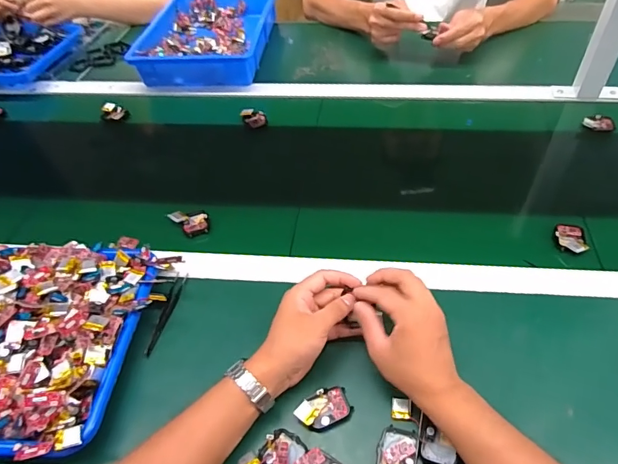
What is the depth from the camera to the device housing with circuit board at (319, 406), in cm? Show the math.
Edge pixels: (296, 418), (344, 390)
Real size across the view ≈ 5.8 cm
Apparent size = √((344 - 296)² + (418 - 390)²) = 56 px
Focal length ≈ 420 px
Depth = focal length × real size / apparent size = 420 × 5.8 / 56 = 43.5 cm
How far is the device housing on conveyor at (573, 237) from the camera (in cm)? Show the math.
Edge pixels: (554, 237), (585, 237)
Real size across the view ≈ 4.2 cm
Apparent size = 585 - 554 = 31 px
Depth = focal length × real size / apparent size = 420 × 4.2 / 31 = 56.9 cm
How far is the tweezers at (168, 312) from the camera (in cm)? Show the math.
Edge pixels: (181, 277), (146, 357)
Real size across the view ≈ 10.7 cm
Apparent size = √((181 - 146)² + (357 - 277)²) = 87 px
Depth = focal length × real size / apparent size = 420 × 10.7 / 87 = 51.7 cm
